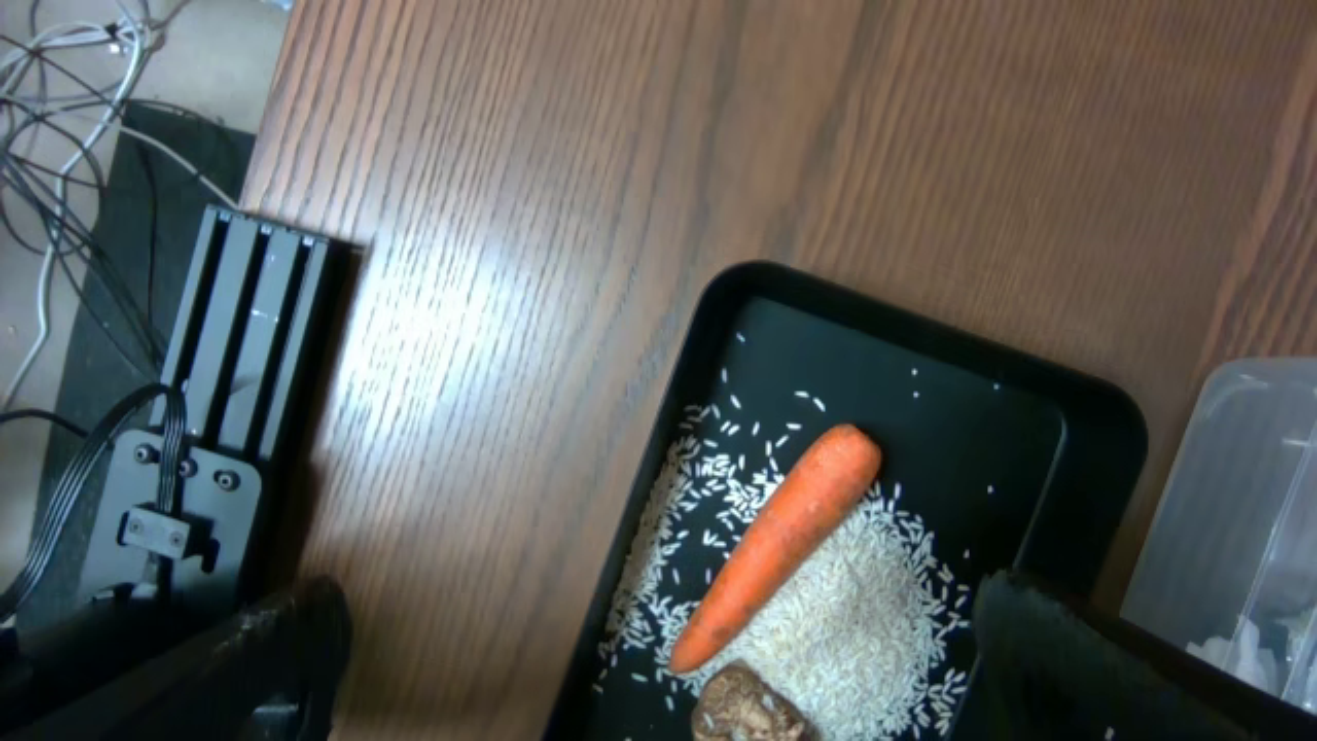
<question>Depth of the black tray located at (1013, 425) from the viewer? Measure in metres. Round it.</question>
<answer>roughly 0.30 m</answer>
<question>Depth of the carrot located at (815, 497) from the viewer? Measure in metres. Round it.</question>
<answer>roughly 0.28 m</answer>
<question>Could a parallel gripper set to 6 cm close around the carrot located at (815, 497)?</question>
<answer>yes</answer>
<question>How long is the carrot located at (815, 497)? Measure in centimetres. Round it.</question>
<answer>roughly 13 cm</answer>
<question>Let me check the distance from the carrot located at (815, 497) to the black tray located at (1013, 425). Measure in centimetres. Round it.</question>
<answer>roughly 10 cm</answer>
